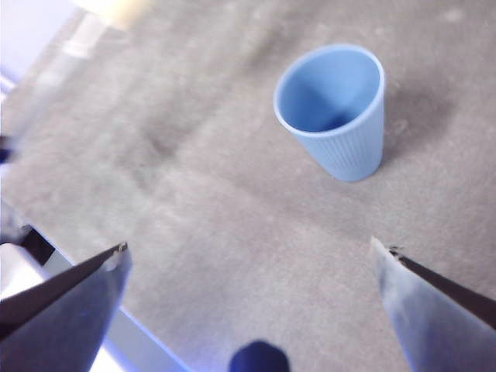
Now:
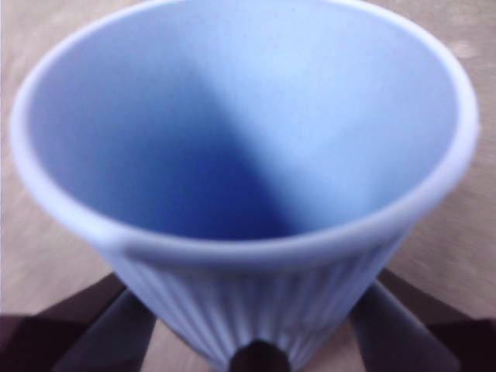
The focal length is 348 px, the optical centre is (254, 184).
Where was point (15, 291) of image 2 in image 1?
[232, 193]
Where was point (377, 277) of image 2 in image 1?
on the gripper
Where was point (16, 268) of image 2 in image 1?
[228, 184]
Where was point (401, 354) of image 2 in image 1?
on the gripper
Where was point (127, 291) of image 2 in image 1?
on the gripper
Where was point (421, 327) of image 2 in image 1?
on the gripper
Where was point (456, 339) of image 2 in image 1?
on the gripper
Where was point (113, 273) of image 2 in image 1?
on the gripper
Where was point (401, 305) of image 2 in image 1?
on the gripper
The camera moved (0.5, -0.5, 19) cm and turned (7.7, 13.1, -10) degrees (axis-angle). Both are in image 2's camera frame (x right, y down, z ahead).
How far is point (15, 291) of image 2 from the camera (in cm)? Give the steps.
Same point in image 1: (232, 193)
Lens distortion: small
Corrected for the turn = (232, 193) rotated by (-7.7, -13.1, 10) degrees = (143, 230)
Shift in x = 143 - 15 = 128 px
Pixels from centre = 143 - 254 = -111 px
Depth = (focal length * move right - pixels from centre * move ahead) / shift = (348 * 0.5 - (-111) * 19) / 128 = (174 - (-2109)) / 128 = 2283 / 128 = 17.8 cm
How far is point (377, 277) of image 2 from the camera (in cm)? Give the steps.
Same point in image 1: it moves with the camera, so can't triangulate
Depth by eye: about 10.4 cm
